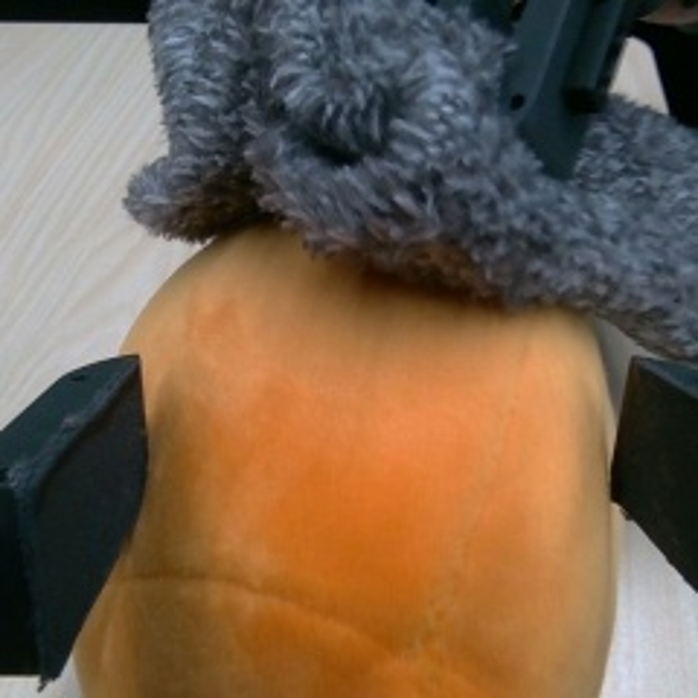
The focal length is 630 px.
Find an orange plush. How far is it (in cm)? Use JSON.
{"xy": [364, 556], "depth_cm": 7.9}
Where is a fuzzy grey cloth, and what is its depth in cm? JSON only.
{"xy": [341, 123], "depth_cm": 9.3}
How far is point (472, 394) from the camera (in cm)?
9.8
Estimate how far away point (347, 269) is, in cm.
10.9
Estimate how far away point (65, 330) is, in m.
0.256
